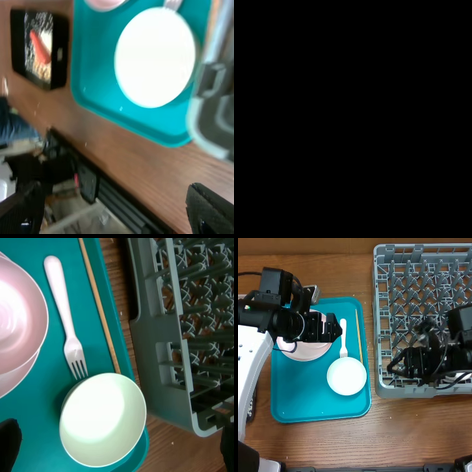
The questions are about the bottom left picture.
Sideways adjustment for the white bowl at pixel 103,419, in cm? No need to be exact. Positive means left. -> 3
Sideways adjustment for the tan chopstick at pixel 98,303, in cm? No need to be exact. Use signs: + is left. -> 3
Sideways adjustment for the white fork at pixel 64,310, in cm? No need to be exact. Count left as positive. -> 7
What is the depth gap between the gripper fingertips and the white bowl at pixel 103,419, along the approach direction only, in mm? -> 167
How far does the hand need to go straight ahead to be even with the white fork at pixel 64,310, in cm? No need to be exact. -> 20
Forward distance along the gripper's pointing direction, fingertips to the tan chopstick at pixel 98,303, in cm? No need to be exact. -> 23
